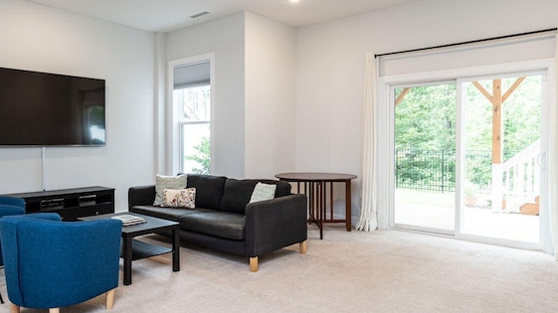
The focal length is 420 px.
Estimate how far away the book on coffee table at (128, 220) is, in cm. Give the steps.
Opposite edges: (111, 218), (146, 221)
Physical span ≈ 33.7 cm
Apparent span = √((146 - 111)² + (221 - 218)²) = 35 px
Depth = focal length × physical span / apparent span = 420 × 33.7 / 35 = 404.4 cm
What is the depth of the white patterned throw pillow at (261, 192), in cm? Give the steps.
Opposite edges: (248, 203), (276, 184)
Physical span ≈ 35.9 cm
Apparent span = √((276 - 248)² + (203 - 184)²) = 34 px
Depth = focal length × physical span / apparent span = 420 × 35.9 / 34 = 443.5 cm
